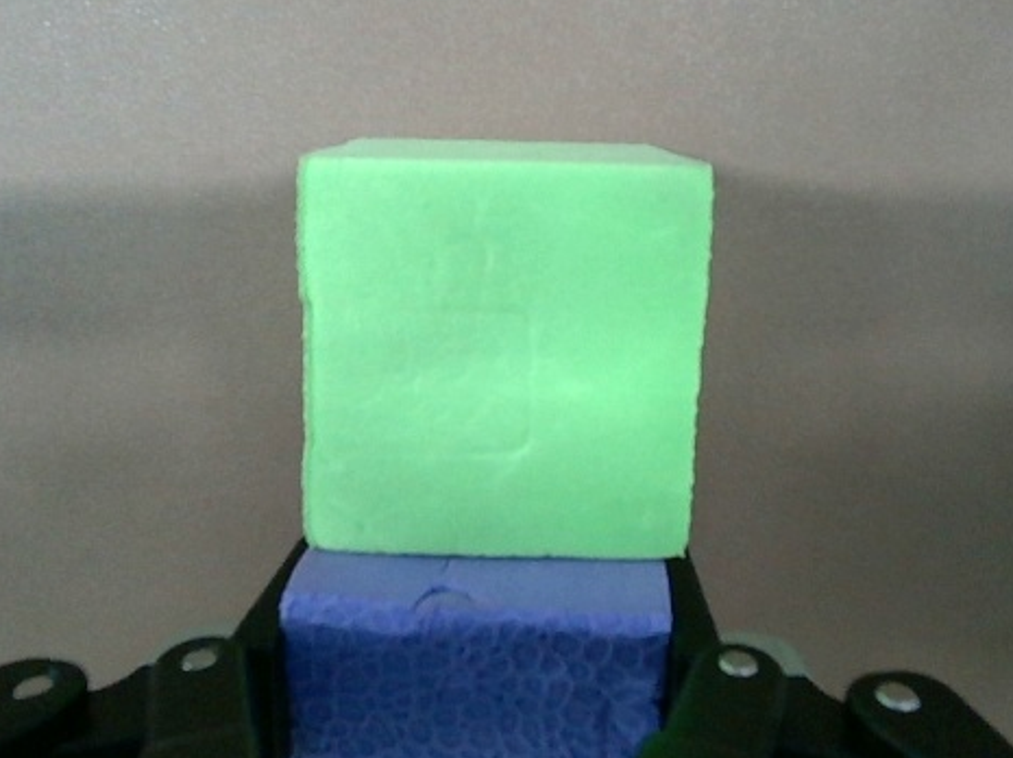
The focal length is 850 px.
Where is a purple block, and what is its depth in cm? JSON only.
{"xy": [480, 682], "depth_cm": 12.0}
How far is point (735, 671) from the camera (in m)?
0.113
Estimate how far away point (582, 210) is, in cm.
11.7
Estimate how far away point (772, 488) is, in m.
0.191
